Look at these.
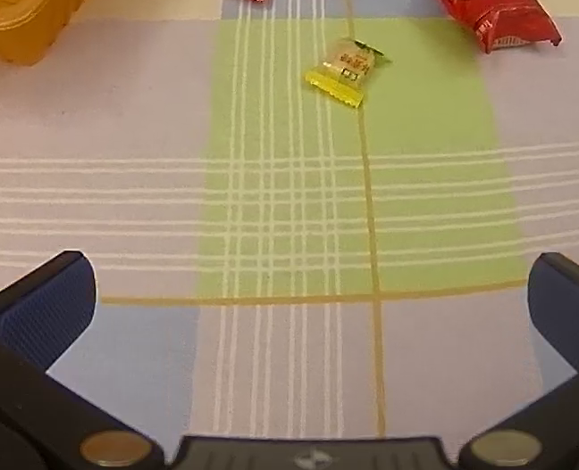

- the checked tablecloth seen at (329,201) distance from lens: 0.317 m
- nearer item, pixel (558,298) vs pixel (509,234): pixel (558,298)
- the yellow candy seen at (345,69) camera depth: 0.343 m
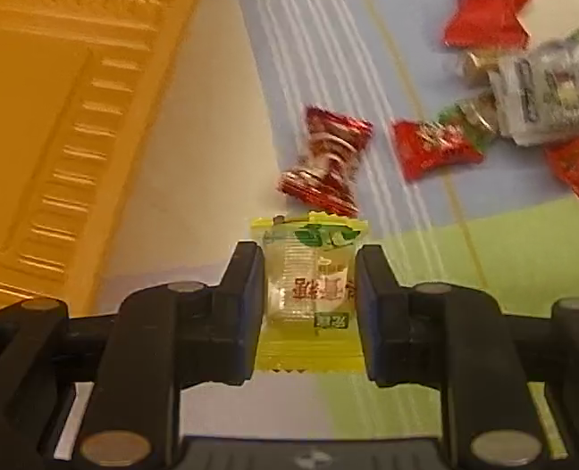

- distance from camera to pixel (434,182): 0.309 m
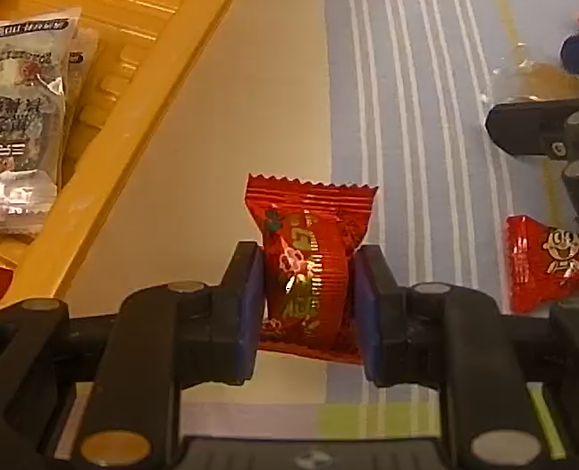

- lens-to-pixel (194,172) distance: 0.223 m
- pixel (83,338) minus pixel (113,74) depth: -0.146 m
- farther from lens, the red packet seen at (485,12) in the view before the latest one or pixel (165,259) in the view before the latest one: the red packet seen at (485,12) in the view before the latest one
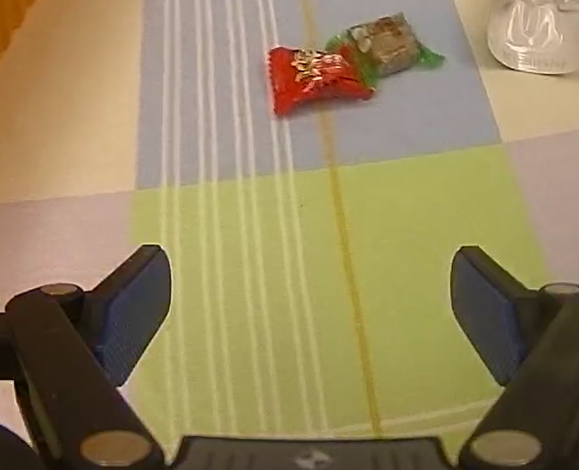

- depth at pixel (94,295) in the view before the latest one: 0.204 m
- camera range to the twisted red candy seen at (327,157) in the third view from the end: 0.290 m
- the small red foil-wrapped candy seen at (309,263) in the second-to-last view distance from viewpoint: 0.154 m
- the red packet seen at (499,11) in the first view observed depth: 0.341 m
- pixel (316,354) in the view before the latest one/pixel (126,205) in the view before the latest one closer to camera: pixel (316,354) in the view before the latest one
